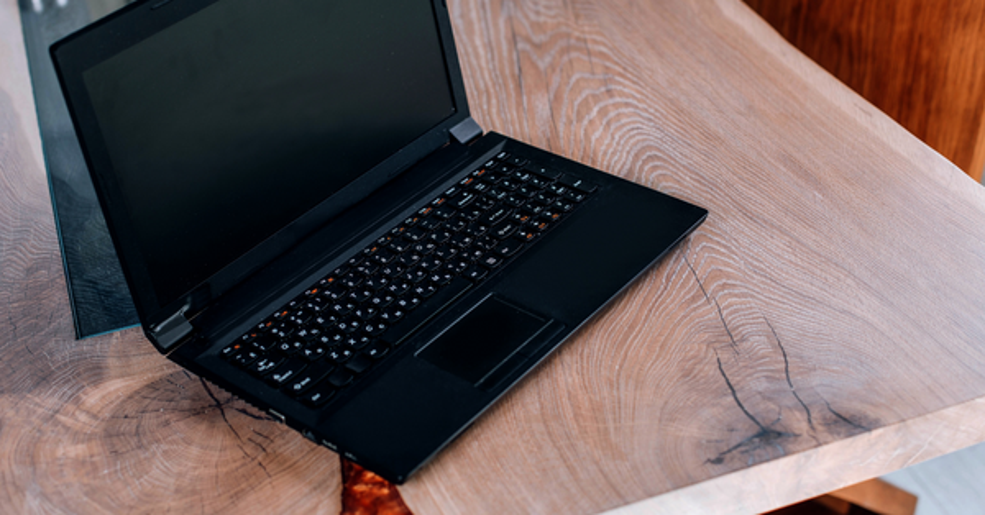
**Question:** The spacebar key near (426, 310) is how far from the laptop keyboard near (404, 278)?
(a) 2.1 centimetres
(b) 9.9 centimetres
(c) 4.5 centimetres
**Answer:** c

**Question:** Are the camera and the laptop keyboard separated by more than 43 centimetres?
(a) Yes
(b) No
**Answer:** a

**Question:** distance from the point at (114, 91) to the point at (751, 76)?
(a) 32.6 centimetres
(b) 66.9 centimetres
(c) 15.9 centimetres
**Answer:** b

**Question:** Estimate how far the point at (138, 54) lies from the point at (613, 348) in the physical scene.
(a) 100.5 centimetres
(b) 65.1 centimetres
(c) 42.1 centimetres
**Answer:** c

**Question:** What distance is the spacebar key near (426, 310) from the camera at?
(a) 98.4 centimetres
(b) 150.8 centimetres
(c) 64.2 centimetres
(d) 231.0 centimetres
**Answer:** a

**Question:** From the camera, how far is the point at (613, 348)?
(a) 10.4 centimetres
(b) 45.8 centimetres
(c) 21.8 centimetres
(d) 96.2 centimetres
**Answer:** d

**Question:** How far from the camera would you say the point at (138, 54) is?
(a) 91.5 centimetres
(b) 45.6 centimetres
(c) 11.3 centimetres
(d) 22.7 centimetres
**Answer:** a

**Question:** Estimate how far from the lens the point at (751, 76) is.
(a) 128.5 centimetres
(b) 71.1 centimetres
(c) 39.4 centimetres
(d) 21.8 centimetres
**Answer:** a

